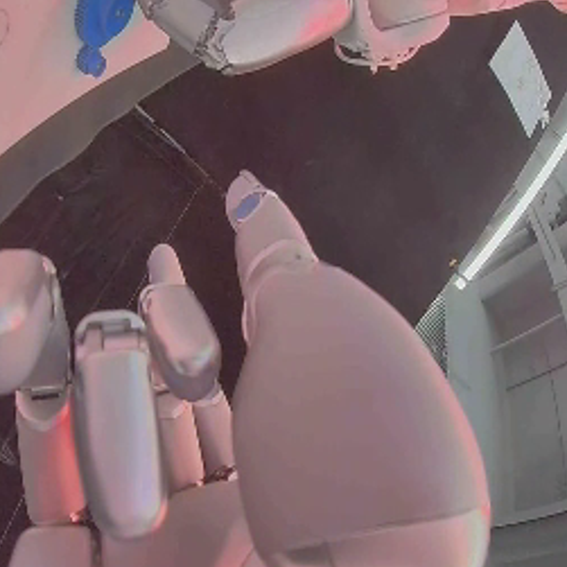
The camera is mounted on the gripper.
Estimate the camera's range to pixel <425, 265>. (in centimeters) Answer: Roughly 107.2 centimeters
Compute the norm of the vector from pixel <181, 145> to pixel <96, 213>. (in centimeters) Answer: Roughly 35.8 centimeters
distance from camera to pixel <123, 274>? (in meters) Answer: Roughly 0.703 meters
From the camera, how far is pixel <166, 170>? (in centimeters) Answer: Roughly 86.1 centimeters
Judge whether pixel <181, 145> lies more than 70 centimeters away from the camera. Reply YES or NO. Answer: YES
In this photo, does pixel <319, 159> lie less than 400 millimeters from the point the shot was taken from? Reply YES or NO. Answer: NO
